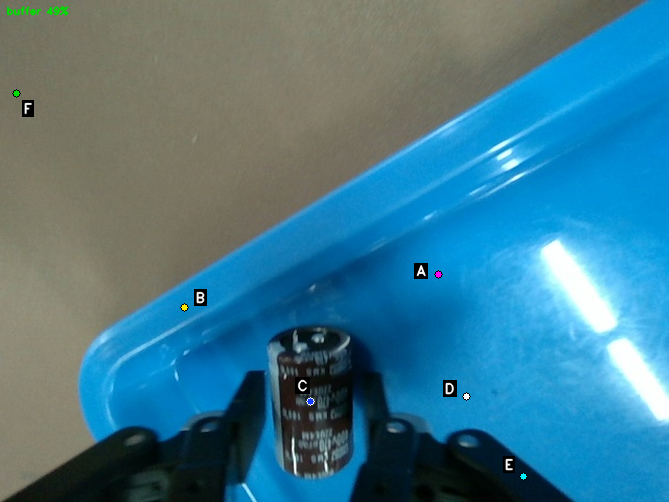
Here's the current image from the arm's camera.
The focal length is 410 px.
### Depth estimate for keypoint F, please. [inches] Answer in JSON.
{"estimate_in": 6.6}

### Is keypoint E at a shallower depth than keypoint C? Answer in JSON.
{"estimate": true}

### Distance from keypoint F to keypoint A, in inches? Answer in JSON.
{"estimate_in": 7.3}

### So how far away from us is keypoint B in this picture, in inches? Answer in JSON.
{"estimate_in": 5.2}

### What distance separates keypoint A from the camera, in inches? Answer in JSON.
{"estimate_in": 5.5}

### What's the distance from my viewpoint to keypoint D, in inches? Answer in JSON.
{"estimate_in": 5.9}

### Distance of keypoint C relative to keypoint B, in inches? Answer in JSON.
{"estimate_in": 2.0}

